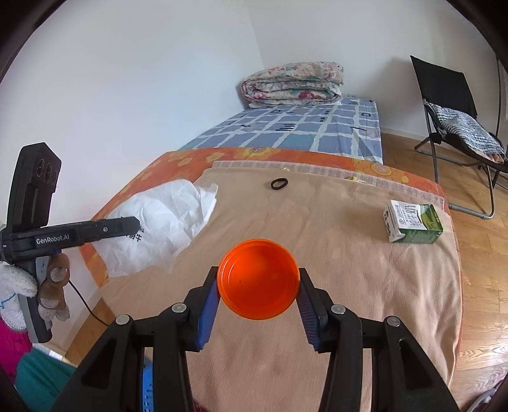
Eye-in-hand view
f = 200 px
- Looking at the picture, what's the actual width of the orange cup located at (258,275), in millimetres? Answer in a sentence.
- To grasp the orange cup located at (258,275), the gripper must open about 46 mm.
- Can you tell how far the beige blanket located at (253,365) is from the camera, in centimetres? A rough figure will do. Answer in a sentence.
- From the viewpoint of this photo, the beige blanket located at (253,365) is 20 cm away.
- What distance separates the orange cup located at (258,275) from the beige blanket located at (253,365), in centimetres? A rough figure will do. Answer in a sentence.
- The distance of the orange cup located at (258,275) from the beige blanket located at (253,365) is about 18 cm.
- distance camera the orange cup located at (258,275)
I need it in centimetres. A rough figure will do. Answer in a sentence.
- The depth of the orange cup located at (258,275) is 11 cm.
